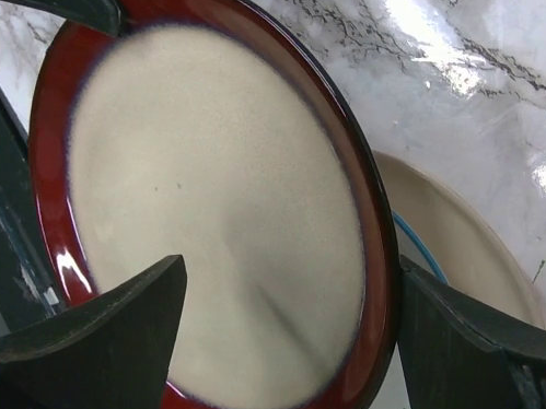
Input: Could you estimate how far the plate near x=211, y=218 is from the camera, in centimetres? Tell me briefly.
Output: Somewhere near 17.8cm.
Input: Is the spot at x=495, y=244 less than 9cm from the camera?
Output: No
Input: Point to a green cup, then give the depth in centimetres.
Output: I can't find the green cup in this picture.
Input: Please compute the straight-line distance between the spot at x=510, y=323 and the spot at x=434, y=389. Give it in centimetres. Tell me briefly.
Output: Looks like 2.5cm.
